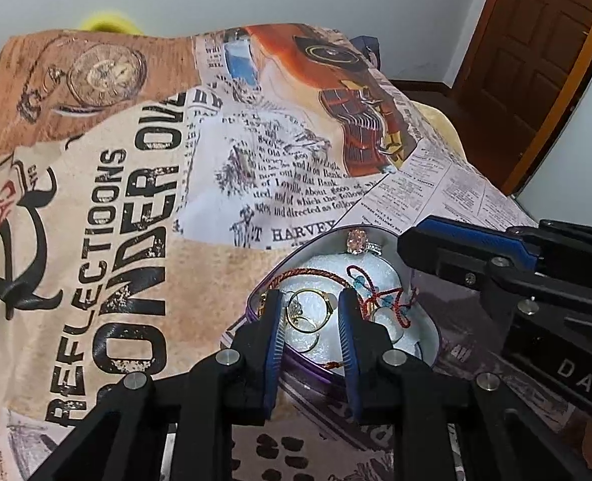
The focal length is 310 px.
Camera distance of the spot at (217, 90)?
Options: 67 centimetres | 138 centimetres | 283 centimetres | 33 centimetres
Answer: 33 centimetres
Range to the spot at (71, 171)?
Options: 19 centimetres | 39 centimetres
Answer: 19 centimetres
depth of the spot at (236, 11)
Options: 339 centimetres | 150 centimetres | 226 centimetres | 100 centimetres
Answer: 100 centimetres
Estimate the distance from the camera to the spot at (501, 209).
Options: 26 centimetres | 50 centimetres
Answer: 26 centimetres
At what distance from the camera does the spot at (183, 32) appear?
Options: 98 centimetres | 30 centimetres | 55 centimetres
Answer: 98 centimetres
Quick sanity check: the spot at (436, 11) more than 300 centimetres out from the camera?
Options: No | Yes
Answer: No
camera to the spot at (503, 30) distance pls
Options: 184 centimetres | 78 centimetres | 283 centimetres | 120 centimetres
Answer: 120 centimetres
